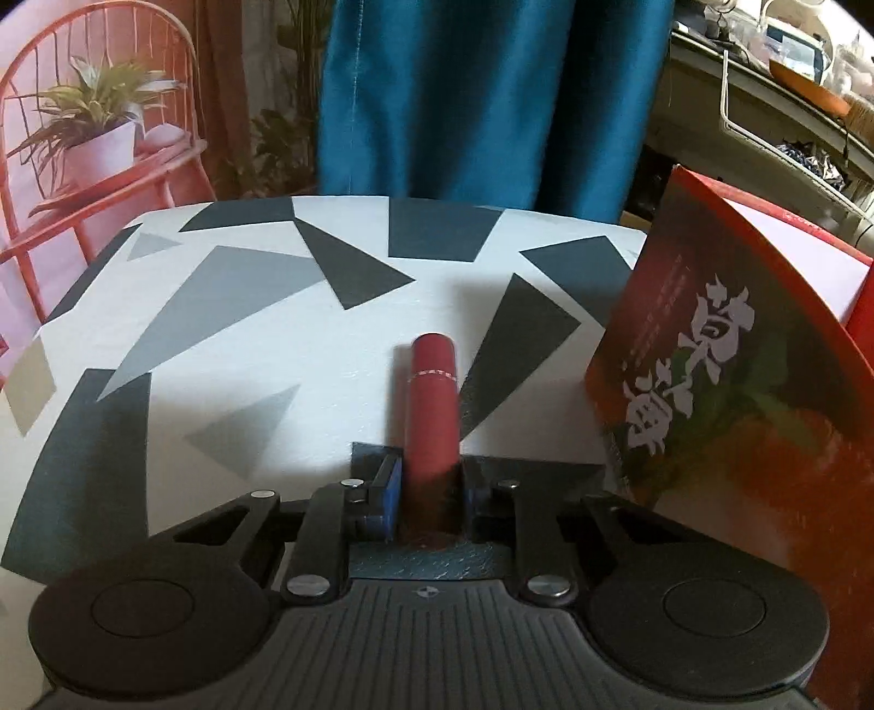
The dark red cylindrical roll-on tube has a width of 2.0 cm.
The dark red cylindrical roll-on tube lies at roughly 13.2 cm from the camera.
